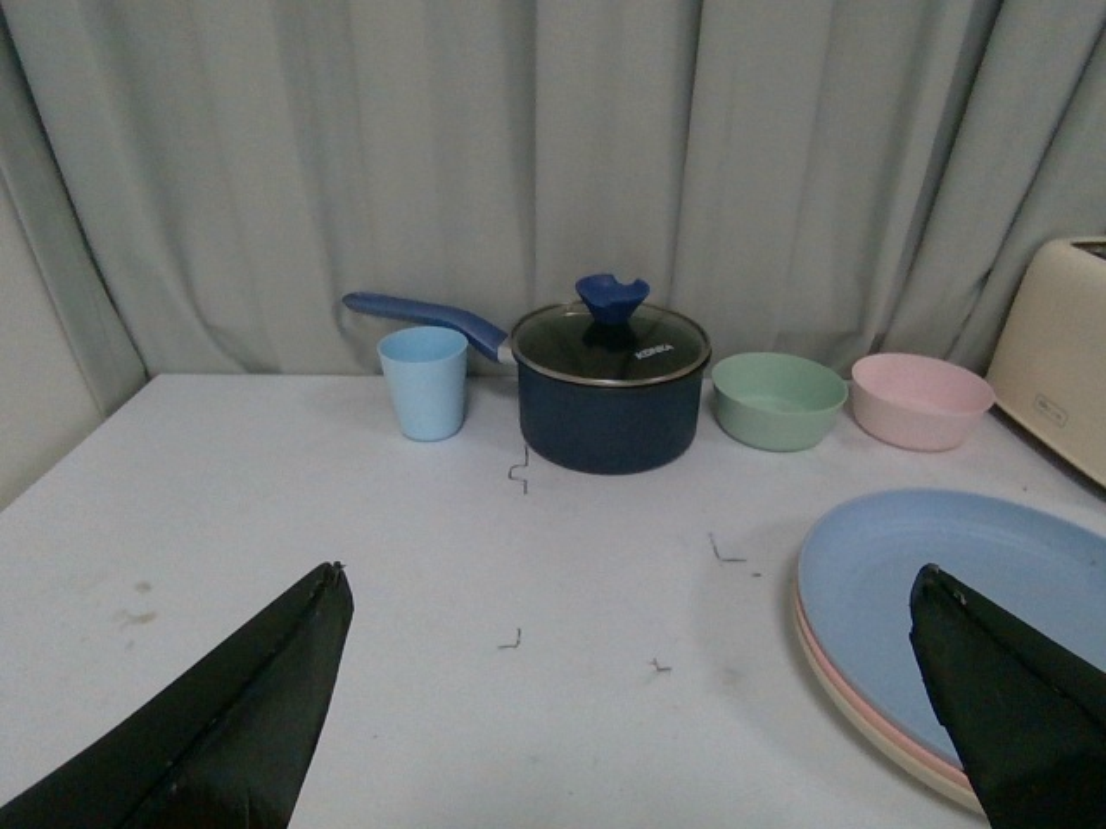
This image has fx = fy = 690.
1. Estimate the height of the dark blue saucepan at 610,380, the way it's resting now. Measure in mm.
132
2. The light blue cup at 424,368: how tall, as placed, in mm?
81
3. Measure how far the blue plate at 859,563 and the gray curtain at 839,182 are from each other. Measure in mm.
339
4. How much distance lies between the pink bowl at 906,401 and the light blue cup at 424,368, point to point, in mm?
456
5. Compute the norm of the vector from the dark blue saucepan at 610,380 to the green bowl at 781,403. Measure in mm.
224
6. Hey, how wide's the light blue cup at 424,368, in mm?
64
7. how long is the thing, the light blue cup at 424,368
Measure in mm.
102
